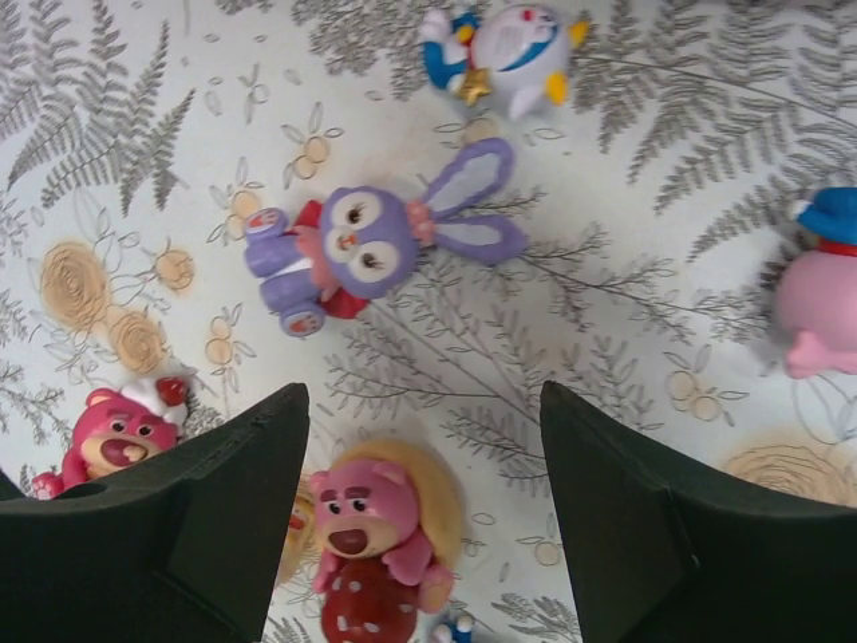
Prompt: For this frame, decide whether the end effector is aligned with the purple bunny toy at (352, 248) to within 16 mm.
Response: nope

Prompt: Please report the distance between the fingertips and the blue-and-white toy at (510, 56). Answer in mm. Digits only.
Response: 96

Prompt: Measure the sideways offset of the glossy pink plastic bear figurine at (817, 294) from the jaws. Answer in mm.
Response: 102 right

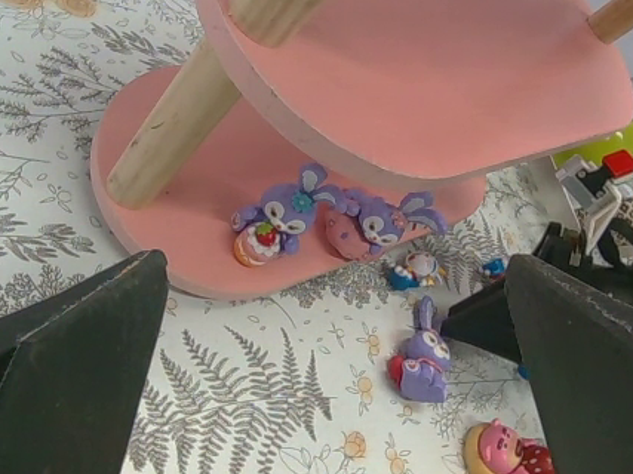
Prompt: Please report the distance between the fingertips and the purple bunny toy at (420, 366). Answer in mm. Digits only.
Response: 311

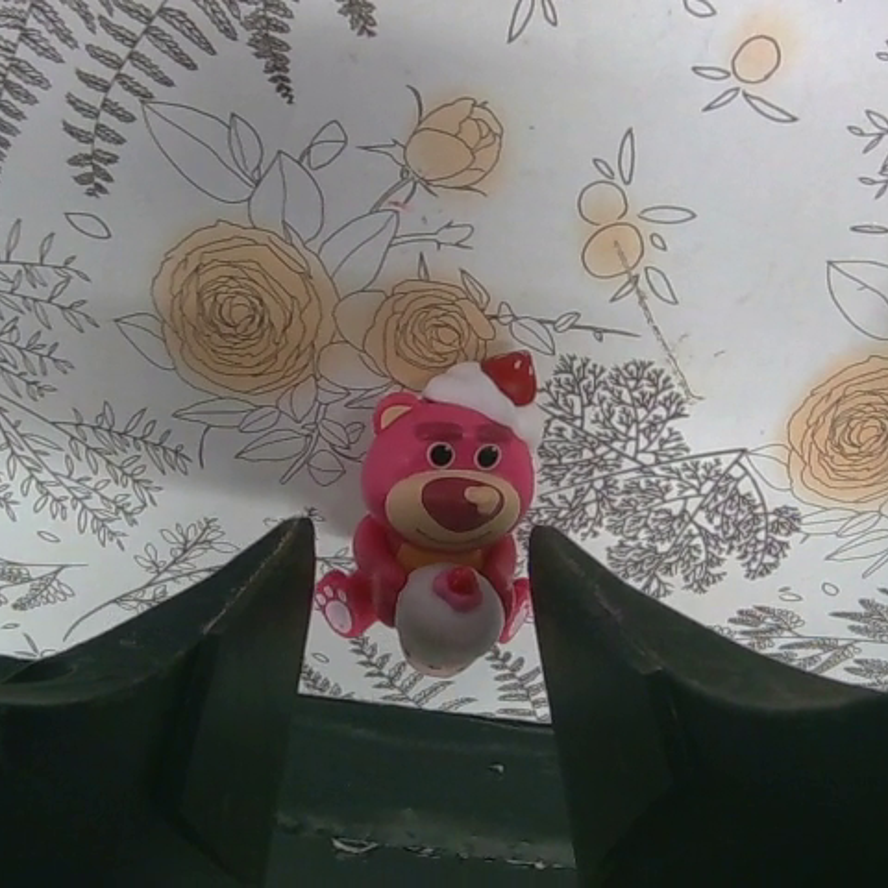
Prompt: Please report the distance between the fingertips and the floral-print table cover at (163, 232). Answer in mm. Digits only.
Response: 83

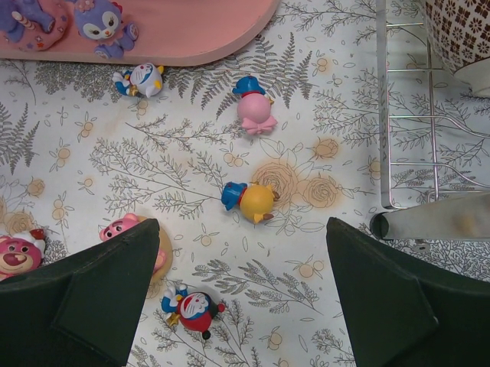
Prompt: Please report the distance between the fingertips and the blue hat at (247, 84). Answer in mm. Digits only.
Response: 158

